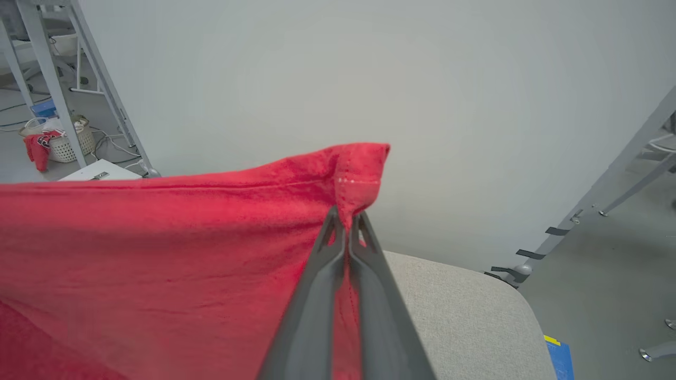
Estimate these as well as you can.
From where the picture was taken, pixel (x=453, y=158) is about 546 mm away.
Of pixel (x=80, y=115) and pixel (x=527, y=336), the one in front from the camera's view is pixel (x=527, y=336).
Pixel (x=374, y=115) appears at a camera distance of 538 mm.
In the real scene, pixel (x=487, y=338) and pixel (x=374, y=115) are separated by 446 mm, point to point.
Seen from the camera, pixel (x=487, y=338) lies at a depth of 406 mm.
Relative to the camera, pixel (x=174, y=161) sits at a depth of 828 mm.
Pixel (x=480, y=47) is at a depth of 414 mm.
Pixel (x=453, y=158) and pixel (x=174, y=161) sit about 825 mm from each other.
